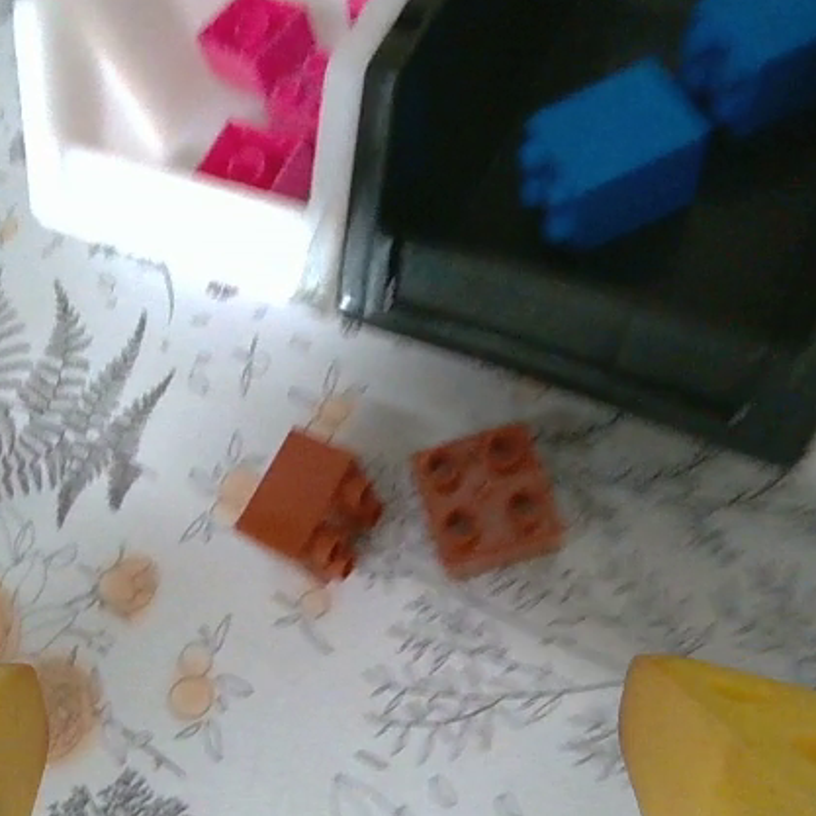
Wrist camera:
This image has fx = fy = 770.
Looking at a transparency of this image from the side where it reads correctly, is the white bin at pixel (x=143, y=214) to the left or right? Format: JSON
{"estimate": "left"}
If a cloth is pulled across the picture starting from the right edge, which gets covered first: the flat brick at pixel (x=486, y=503) or the tilted brick at pixel (x=310, y=503)? Format: JSON
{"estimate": "the flat brick"}
Would someone who claims the white bin at pixel (x=143, y=214) lies left of the image centre be mistaken? Format: JSON
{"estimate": "no"}
If the tilted brick at pixel (x=310, y=503) were shoved sideways into the flat brick at pixel (x=486, y=503), which side of the tilted brick at pixel (x=310, y=503) would take the hit, left or right, as the camera sees it? Format: JSON
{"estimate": "right"}
